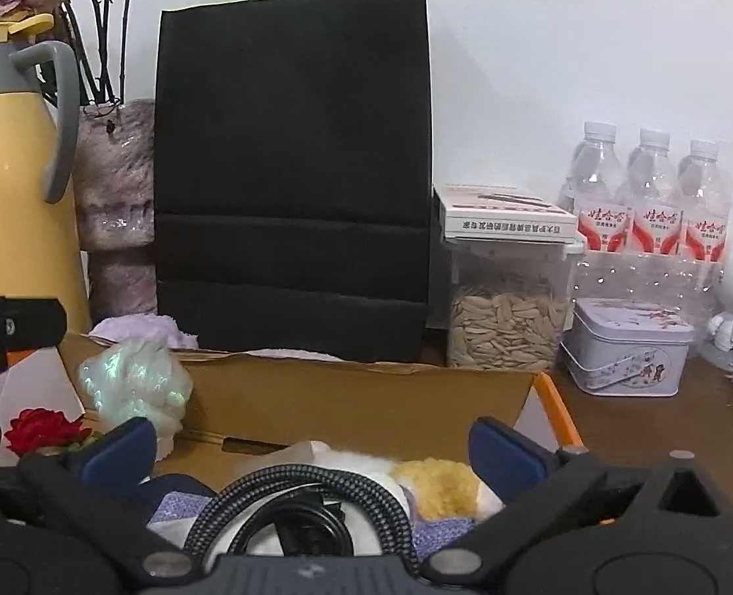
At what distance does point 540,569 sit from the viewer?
0.173 ft

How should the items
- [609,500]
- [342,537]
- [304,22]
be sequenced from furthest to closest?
[304,22]
[342,537]
[609,500]

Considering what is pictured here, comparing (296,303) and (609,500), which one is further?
(296,303)

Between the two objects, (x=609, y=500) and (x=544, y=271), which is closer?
(x=609, y=500)

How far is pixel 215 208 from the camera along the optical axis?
41.6 centimetres

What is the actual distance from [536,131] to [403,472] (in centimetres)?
38.3

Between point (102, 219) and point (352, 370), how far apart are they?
11.93 inches

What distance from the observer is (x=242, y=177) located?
40.4cm

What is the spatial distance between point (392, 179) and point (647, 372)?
0.269m

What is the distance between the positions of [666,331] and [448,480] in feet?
0.910

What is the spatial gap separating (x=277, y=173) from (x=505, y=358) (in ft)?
0.808

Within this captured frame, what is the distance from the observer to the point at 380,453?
0.291 metres

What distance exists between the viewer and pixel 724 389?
37.4 cm

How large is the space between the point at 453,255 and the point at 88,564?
1.177ft

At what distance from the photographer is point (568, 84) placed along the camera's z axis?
0.431 meters

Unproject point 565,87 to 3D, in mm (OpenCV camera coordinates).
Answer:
(203, -208, 432)

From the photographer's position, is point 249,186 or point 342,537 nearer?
point 342,537

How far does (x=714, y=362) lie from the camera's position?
426 mm

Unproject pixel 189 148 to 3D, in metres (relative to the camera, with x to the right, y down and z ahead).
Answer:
(-0.156, -0.134, 0.404)

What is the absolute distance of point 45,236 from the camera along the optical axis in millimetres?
316

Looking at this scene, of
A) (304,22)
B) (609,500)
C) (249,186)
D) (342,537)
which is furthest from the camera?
(249,186)

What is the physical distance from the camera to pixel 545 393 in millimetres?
244

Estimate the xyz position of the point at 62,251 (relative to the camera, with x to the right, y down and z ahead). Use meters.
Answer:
(-0.241, -0.038, 0.337)
